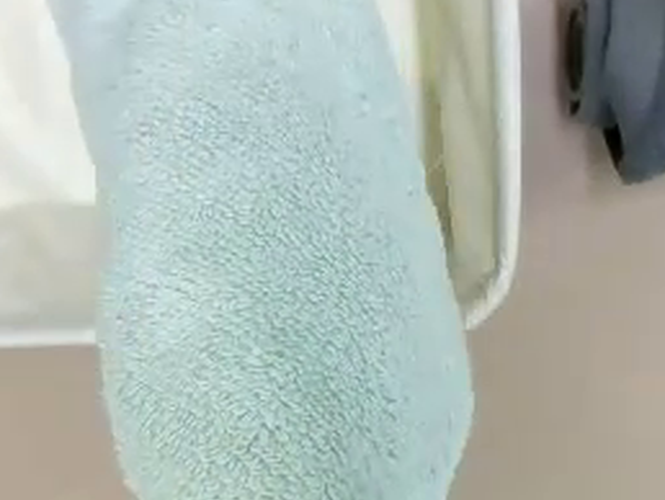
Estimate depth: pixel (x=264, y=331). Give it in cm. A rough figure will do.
13
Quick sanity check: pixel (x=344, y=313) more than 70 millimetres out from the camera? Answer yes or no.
yes
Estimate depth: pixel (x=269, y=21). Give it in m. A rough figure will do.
0.17
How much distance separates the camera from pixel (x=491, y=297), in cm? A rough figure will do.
30
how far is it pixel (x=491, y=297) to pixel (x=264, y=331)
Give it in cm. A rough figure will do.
18
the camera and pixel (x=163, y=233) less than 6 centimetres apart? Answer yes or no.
no
